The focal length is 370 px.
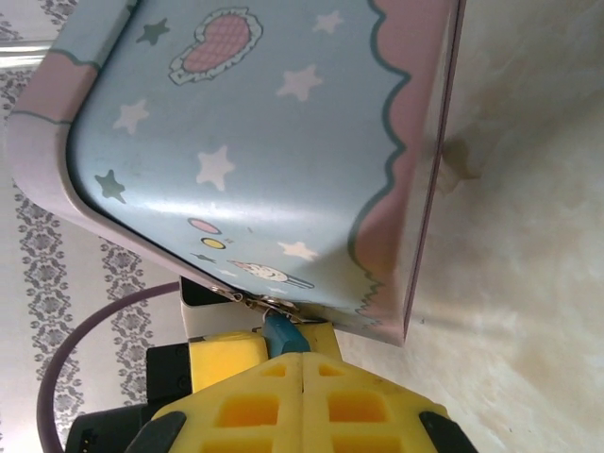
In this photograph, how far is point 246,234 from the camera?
0.213ft

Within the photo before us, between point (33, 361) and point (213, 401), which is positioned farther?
point (33, 361)

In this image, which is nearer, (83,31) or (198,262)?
(83,31)

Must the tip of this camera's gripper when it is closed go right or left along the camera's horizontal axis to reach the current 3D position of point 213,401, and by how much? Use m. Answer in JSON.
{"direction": "left", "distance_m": 0.017}

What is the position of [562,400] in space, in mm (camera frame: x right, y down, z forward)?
(121, 79, 170)

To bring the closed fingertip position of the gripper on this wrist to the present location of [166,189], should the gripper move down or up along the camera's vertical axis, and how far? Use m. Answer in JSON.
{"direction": "up", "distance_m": 0.042}

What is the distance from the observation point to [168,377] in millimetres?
172

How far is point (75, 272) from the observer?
0.691 meters

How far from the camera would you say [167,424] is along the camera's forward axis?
6.1 centimetres

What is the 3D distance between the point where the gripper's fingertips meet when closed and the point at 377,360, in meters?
0.334

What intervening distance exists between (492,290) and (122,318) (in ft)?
2.229

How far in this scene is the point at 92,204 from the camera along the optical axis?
0.071 m

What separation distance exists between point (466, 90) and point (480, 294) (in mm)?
115

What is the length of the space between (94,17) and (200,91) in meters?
0.030

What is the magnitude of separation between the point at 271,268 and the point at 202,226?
0.81 inches

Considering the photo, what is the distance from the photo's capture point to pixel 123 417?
0.224m

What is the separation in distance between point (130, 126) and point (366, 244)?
4.4 centimetres

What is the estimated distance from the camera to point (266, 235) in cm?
6.3

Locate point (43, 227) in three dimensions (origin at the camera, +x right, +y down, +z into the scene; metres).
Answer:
(-0.485, -0.005, 0.689)

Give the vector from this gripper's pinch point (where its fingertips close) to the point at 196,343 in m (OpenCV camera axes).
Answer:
(-0.038, 0.004, 0.036)

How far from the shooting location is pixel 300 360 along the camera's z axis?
0.275ft

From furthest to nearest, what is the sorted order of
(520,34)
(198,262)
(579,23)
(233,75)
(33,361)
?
(33,361) > (520,34) > (579,23) > (198,262) > (233,75)

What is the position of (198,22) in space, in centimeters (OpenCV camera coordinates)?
(-1.9, -3.8, 6.7)

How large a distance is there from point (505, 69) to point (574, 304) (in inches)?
4.28

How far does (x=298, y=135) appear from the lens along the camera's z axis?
5.5 cm

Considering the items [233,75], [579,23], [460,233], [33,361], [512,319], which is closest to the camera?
[233,75]

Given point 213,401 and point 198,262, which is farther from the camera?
point 198,262
